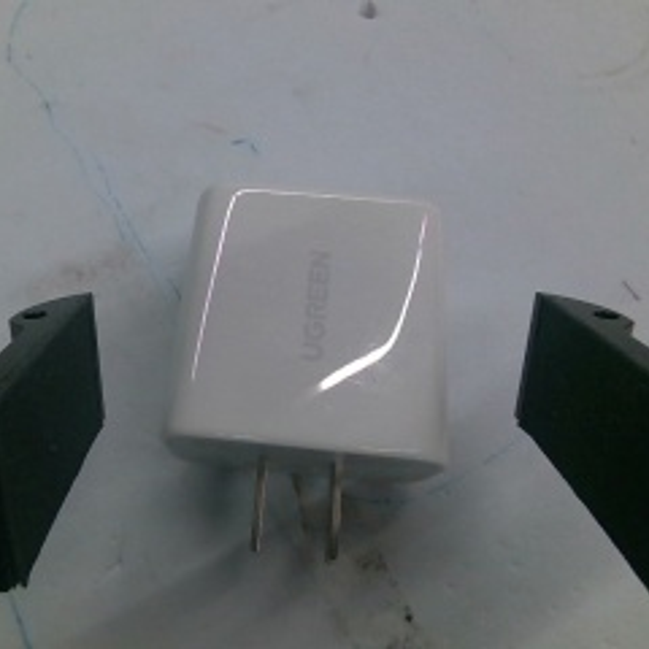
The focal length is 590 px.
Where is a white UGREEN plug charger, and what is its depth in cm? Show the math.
Position in the image: (309, 379)
Endpoints: (176, 364), (443, 385)
Size in the image = sqrt((443 - 176)^2 + (385 - 364)^2) = 268 px
Actual size ≈ 4.4 cm
Depth = focal length * actual size / size in the image = 590 * 4.4 / 268 = 9.7 cm
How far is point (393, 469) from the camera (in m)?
0.10
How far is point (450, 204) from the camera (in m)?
0.14
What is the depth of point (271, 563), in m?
0.11
